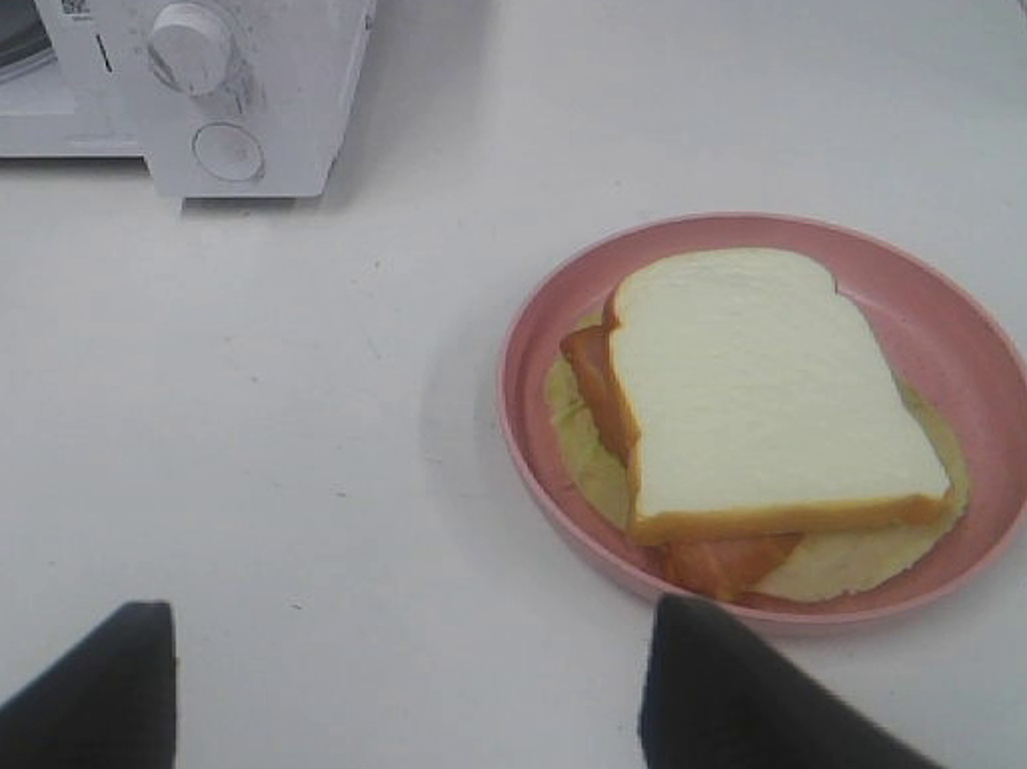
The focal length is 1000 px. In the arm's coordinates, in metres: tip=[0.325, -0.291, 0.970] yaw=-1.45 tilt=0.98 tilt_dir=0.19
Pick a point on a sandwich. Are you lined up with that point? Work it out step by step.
Sandwich: at (760, 400)
Where the gripper would land if lowered straight down: below the image
Gap right in the image: about 0.118 m
Gap up in the image: about 0.175 m
Image right, in the arm's axes = (cos(yaw), sin(yaw)) = (cos(-1.45), sin(-1.45)) = (0.121, -0.993)
Image up, in the arm's axes = (-sin(yaw), cos(yaw)) = (0.993, 0.121)
Move = gap right * image right + gap up * image up = 0.118 * (0.121, -0.993) + 0.175 * (0.993, 0.121) = (0.188, -0.096) m
Target = tip + move = (0.325, -0.291) + (0.188, -0.096) = (0.513, -0.387) m
Length of the move = sqrt(0.188^2 + (-0.096)^2) = 0.211 m
Lined up (within 0.02 m)? 0.211 >= 0.02, so no
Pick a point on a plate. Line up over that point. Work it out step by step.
Plate: at (960, 350)
Where the gripper would land if lowered straight down: below the image
Gap right in the image: about 0.216 m
Gap up in the image: about 0.219 m
Image right, in the arm's axes = (cos(yaw), sin(yaw)) = (cos(-1.45), sin(-1.45)) = (0.121, -0.993)
Image up, in the arm's axes = (-sin(yaw), cos(yaw)) = (0.993, 0.121)
Move = gap right * image right + gap up * image up = 0.216 * (0.121, -0.993) + 0.219 * (0.993, 0.121) = (0.244, -0.188) m
Target = tip + move = (0.325, -0.291) + (0.244, -0.188) = (0.569, -0.479) m
Length of the move = sqrt(0.244^2 + (-0.188)^2) = 0.308 m
Already lined up (within 0.02 m)? 0.308 >= 0.02, so no
